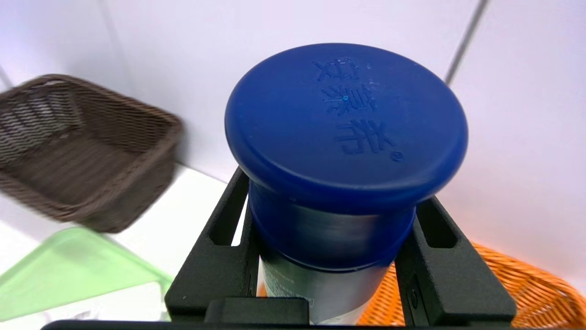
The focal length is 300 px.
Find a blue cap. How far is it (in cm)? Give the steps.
Location: (346, 129)
Edges: (225, 114), (466, 143)
Span in pixels = sqrt((466 - 225)**2 + (143 - 114)**2) = 243 px
Real span ~ 5.1 cm
Distance = focal length * real span / span in pixels = 300 * 5.1 / 243 = 6.3 cm
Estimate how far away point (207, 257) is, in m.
0.07
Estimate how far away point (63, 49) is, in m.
0.47
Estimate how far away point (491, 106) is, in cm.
24.9
